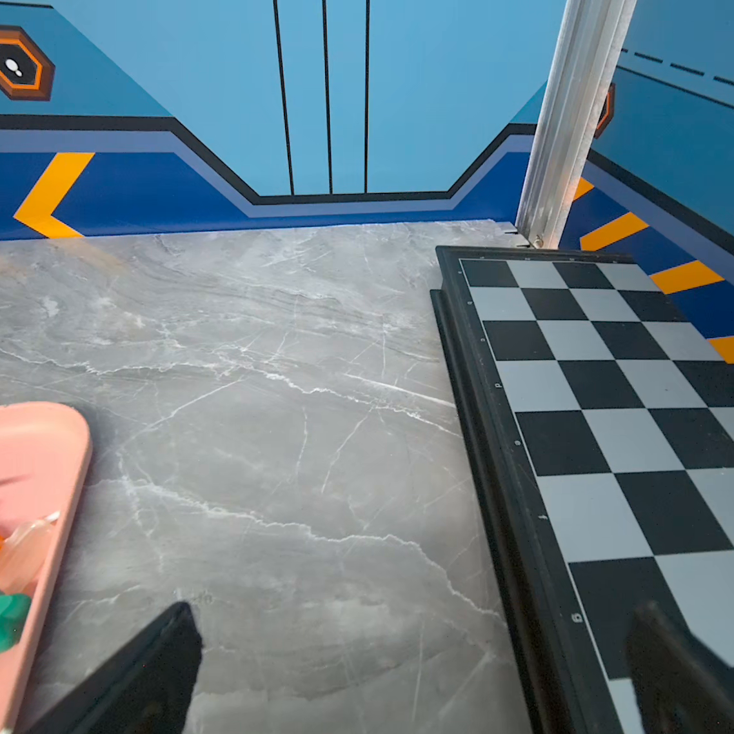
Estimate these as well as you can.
What's the depth of the pink tray at (29, 435) in this frame in centimeters? Just the number.
21.7
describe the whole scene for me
A grey marble-patterned surface sits in front of blue printed panels with orange and dark blue graphics, joined at a metal corner post. A black-framed checkered board lies along the right side, and the edge of a pink tray holding a green item shows on the left. Two dark, blurry gripper fingers poke in at the bottom.
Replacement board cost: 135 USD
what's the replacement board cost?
The replacement board costs 135 USD.
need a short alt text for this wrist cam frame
A gripper over a grey marbled surface with a checkered board on the right and part of a pink tray on the left.
Moving forward 30cm along where it's aimed, does the hand stay short of the black-and-grey chessboard at (677, 435)?
no
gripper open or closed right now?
Open, jaws wide apart.
